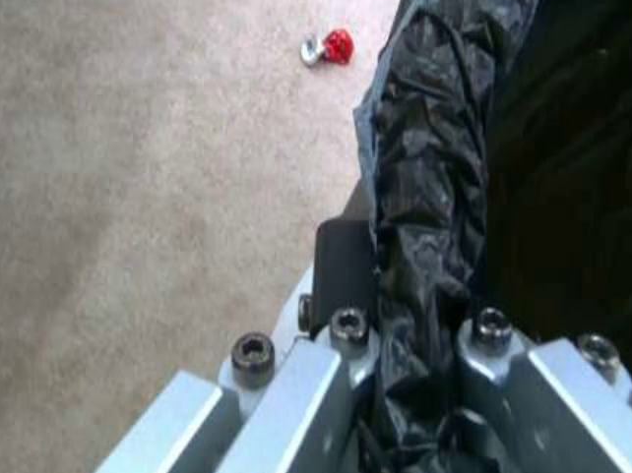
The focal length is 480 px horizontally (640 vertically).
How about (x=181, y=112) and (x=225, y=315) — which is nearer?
(x=225, y=315)

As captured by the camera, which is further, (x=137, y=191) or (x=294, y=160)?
(x=294, y=160)

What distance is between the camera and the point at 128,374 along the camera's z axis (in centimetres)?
58.2

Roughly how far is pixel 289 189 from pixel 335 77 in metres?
0.313

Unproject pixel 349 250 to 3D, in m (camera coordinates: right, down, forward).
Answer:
(0.008, 0.002, 0.116)

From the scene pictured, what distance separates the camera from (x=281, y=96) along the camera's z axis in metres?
0.949

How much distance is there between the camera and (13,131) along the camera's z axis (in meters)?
0.688

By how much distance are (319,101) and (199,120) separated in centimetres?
26.5

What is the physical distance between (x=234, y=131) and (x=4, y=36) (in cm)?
36.7

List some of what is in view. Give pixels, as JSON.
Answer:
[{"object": "bag", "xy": [429, 182]}]

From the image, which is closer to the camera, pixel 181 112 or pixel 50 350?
pixel 50 350

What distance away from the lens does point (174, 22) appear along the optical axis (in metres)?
0.940

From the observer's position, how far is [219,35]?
974mm

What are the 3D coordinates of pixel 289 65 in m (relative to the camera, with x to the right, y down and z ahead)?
(-0.053, -0.273, 1.011)

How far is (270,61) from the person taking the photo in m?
0.992

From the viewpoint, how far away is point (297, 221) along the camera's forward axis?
797mm

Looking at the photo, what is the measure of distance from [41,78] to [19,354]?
1.173 ft

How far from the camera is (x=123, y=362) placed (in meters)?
0.586
